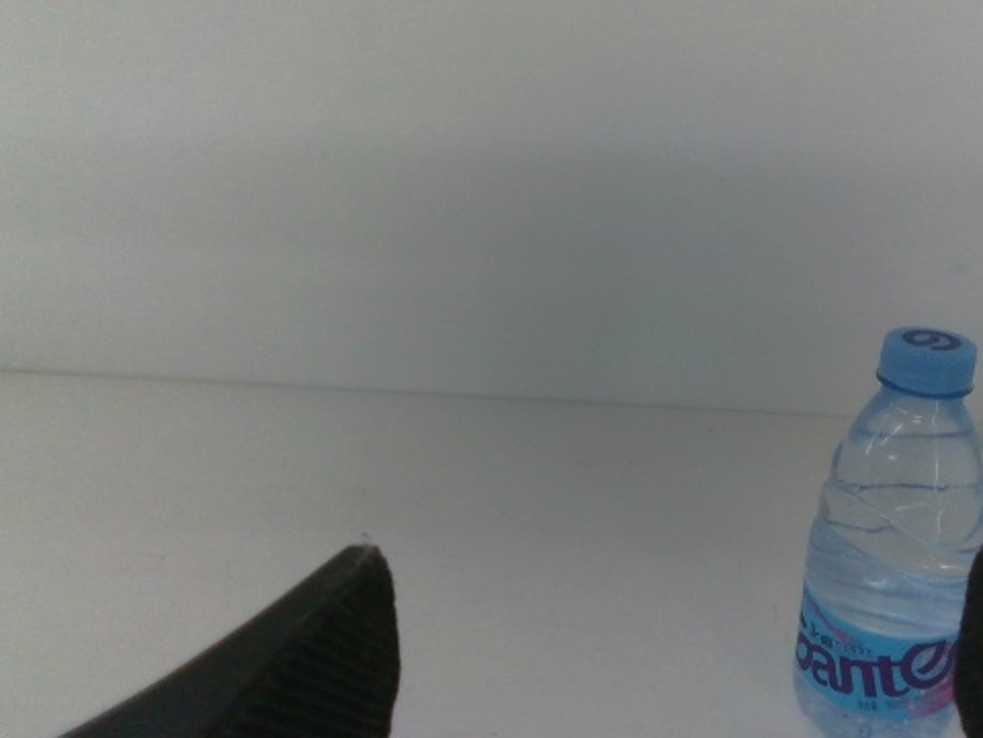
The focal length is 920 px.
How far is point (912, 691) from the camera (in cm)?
34.2
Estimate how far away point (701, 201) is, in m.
0.597
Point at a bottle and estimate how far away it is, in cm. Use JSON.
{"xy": [898, 536], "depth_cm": 32.6}
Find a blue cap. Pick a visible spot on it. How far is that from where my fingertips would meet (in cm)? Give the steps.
Where the fingertips would meet: at (681, 615), depth ≈ 11.9 cm
Blue cap: at (928, 357), depth ≈ 30.9 cm
Forward = object depth − fingertip depth = 30.9 − 11.9 = 19.0 cm
Right of the fingertips ≈ 9.3 cm
Down from the fingertips ≈ -3.5 cm
Straight-line distance = √(forward² + right² + down²) = √(19.0² + 9.3² + (-3.5)²) = 21.4 cm
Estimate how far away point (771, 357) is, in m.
0.638
